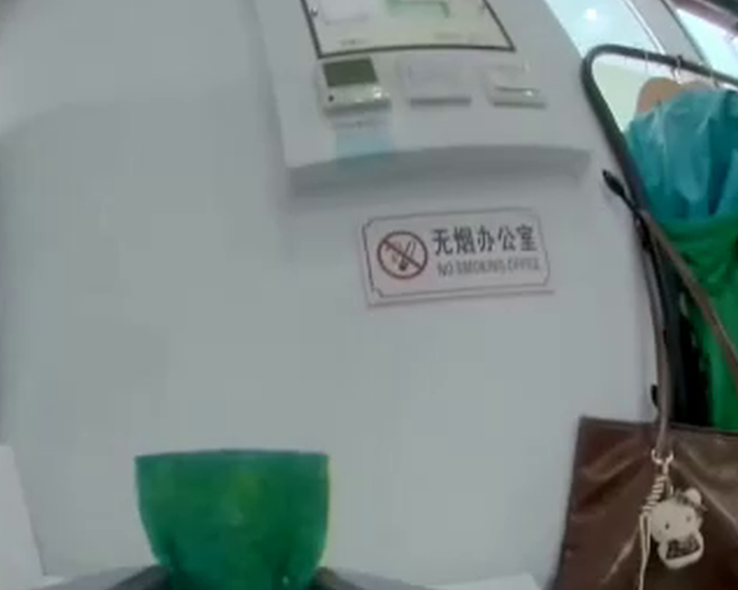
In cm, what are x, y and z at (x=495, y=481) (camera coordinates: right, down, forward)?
(17.6, 22.4, 42.5)

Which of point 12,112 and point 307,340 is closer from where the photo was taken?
point 307,340

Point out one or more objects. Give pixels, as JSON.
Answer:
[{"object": "brown bag", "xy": [702, 526]}]

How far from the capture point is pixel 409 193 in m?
0.51

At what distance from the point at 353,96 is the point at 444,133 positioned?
124 millimetres

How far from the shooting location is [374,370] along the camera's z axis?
444 millimetres

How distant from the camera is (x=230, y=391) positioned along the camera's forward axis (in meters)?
0.41

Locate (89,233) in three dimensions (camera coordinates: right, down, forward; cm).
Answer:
(-42.0, -12.6, 44.6)

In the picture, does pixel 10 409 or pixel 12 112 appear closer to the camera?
pixel 10 409

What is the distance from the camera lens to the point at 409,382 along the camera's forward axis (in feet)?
1.46

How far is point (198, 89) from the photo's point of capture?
20.75 inches

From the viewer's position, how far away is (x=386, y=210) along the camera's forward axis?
1.643 ft

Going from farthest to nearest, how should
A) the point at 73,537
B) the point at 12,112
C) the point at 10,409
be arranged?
the point at 12,112
the point at 10,409
the point at 73,537

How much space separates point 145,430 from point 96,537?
20.0 centimetres

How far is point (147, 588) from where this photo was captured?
5.8 cm

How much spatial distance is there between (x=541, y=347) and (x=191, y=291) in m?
0.47

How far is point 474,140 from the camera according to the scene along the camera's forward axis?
48.7 cm

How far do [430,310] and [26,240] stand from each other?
66.3 cm
